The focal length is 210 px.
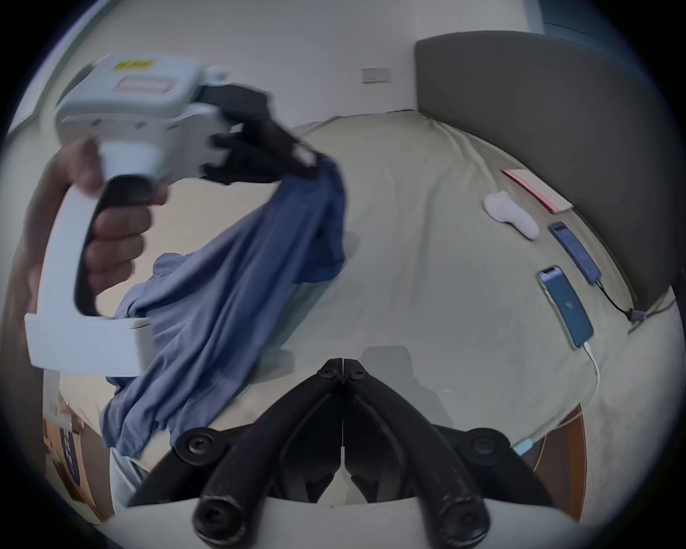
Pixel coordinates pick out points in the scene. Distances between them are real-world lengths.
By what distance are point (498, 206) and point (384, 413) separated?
431mm

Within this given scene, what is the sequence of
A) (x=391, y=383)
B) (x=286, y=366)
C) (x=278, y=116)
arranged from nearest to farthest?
(x=391, y=383) < (x=286, y=366) < (x=278, y=116)

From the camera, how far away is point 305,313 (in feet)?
0.866

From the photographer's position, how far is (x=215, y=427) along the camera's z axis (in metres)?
0.176

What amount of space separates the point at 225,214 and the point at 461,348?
56.6cm

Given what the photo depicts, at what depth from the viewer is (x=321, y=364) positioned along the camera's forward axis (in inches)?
8.67

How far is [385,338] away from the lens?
0.752ft

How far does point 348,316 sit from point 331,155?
0.550 meters

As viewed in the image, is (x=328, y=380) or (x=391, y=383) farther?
(x=391, y=383)

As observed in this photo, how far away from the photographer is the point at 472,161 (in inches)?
18.92

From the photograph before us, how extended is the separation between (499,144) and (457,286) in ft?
2.358

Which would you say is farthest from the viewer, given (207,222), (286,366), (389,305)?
(207,222)

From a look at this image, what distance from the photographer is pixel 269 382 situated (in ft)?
0.696

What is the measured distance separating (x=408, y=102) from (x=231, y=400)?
5.243 feet

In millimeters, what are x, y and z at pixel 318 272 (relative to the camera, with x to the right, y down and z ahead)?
(-33, -2, 280)

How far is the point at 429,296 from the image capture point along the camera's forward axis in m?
0.253

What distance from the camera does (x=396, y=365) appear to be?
208 mm

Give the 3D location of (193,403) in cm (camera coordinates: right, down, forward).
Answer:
(-19.5, 17.0, 18.7)

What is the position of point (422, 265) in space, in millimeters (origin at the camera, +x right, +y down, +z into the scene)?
(116, -13, 284)

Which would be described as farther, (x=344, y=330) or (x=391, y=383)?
(x=344, y=330)

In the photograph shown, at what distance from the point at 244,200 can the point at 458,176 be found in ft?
1.847

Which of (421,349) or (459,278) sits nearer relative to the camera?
(421,349)

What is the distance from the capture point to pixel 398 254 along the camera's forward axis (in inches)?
11.94
